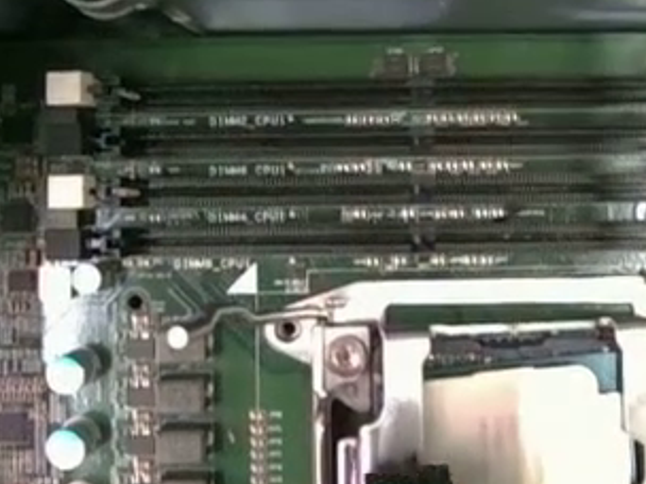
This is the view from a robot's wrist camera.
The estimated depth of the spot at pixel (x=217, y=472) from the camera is 183mm.
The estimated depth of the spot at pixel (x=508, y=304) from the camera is 177mm.
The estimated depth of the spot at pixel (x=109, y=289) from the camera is 182mm.
